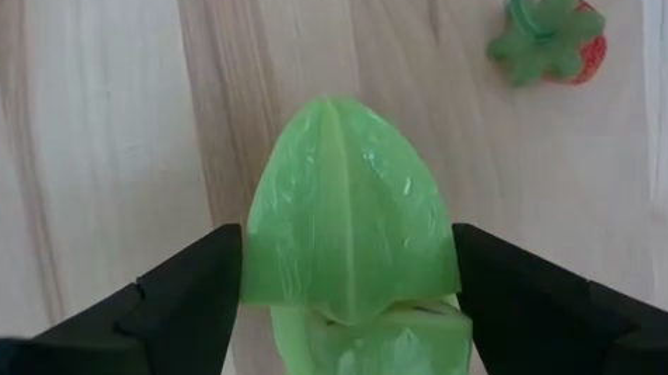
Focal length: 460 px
Relative to the gripper, is the small red strawberry at (552, 44) on the left? Yes or no? Answer: no
The small red strawberry at (552, 44): how far in front of the fingers, along the direction the hand points? Answer: 28 millimeters
Operator here: in the gripper camera, should I jog up or down to aim at the small red strawberry at (552, 44)? Answer: up
